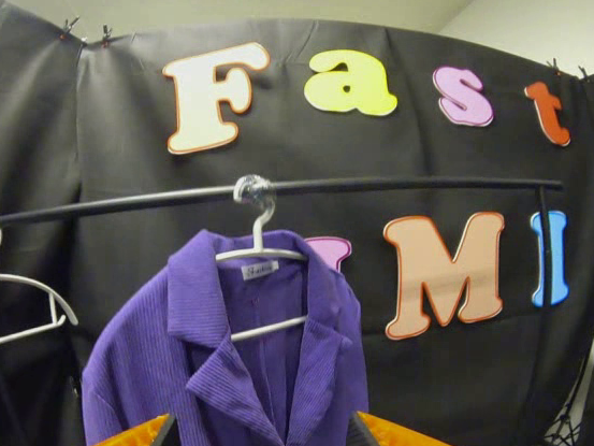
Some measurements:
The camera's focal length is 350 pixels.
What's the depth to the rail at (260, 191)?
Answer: 14.2 in
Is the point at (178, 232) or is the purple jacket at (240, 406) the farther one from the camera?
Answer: the point at (178, 232)
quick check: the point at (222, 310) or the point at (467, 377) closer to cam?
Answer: the point at (222, 310)
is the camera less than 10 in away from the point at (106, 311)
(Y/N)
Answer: N
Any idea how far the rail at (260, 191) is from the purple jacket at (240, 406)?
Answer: 9.4 in
